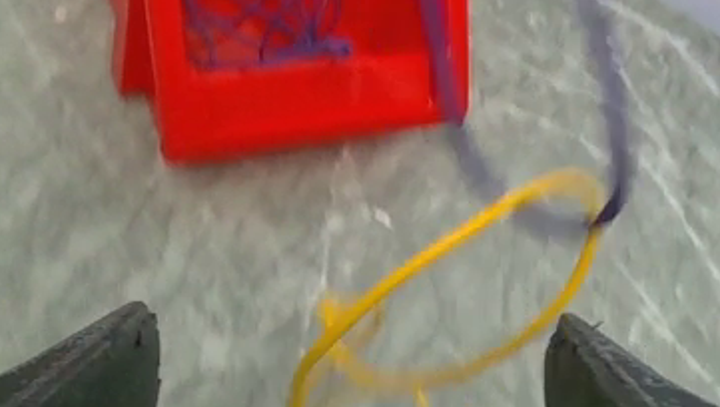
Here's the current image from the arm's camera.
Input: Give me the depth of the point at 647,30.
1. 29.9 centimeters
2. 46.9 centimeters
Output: 2
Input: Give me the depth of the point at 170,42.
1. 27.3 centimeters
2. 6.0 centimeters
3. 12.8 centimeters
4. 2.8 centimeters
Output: 1
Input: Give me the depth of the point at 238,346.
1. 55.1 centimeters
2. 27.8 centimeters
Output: 2
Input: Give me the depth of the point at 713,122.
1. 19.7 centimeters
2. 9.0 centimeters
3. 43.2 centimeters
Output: 3
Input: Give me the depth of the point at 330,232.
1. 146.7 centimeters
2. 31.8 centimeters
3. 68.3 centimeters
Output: 2
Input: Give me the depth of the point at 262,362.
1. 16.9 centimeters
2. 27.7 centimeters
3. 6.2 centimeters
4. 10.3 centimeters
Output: 2
